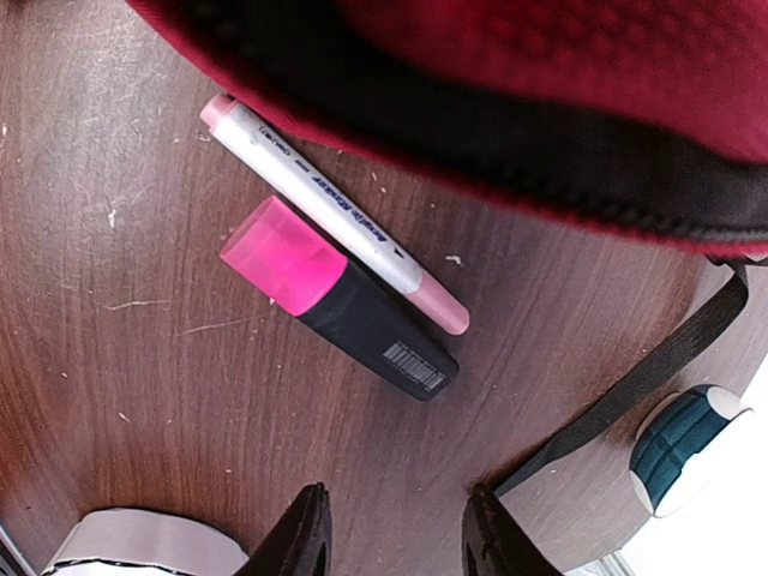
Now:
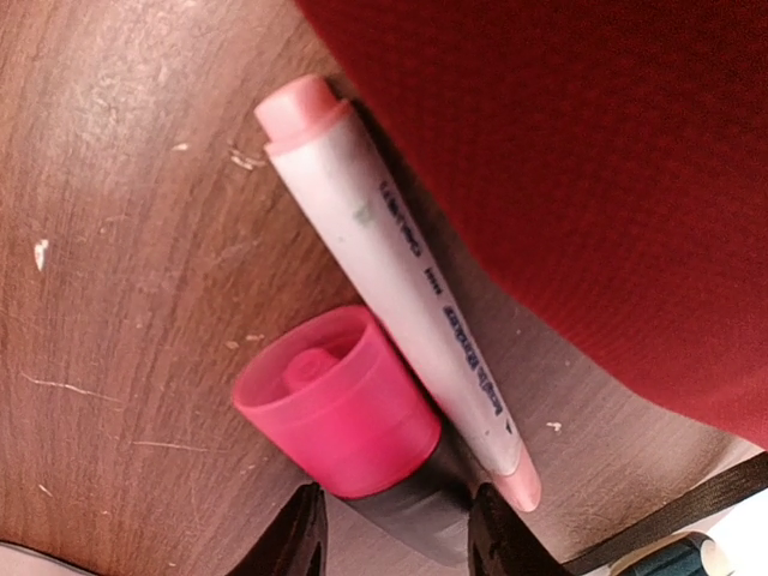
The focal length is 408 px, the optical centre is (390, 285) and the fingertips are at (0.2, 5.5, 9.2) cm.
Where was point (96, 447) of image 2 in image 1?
[156, 350]
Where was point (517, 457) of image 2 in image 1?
[419, 277]
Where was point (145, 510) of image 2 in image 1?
[196, 404]
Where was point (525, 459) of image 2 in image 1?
[431, 282]
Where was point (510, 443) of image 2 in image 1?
[405, 264]
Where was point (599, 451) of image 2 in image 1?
[515, 284]
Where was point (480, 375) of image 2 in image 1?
[355, 214]
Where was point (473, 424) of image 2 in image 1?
[363, 247]
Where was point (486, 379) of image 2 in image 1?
[362, 218]
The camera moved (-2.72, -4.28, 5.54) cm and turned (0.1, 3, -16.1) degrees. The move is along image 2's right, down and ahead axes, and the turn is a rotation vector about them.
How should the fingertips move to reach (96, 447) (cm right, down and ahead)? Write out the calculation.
In image 1: (156, 350)
Lens distortion: too large to triangulate
Depth ≈ 7.8 cm
Right of the camera ≈ -7.4 cm
Down from the camera ≈ 4.1 cm
From the fingertips = (right, down, depth) − fingertips = (-7.4, 4.1, 7.8) − (0.2, 5.5, 9.2) = (-7.6, -1.4, -1.4) cm
Between the fingers? no
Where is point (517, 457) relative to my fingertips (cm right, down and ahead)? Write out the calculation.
In image 1: (419, 277)
Lens distortion: too large to triangulate
Depth ≈ 8.9 cm
Right of the camera ≈ 3.1 cm
Down from the camera ≈ 4.2 cm
From the fingertips = (right, down, depth) − fingertips = (3.1, 4.2, 8.9) − (0.2, 5.5, 9.2) = (2.9, -1.3, -0.3) cm
Between the fingers? maybe
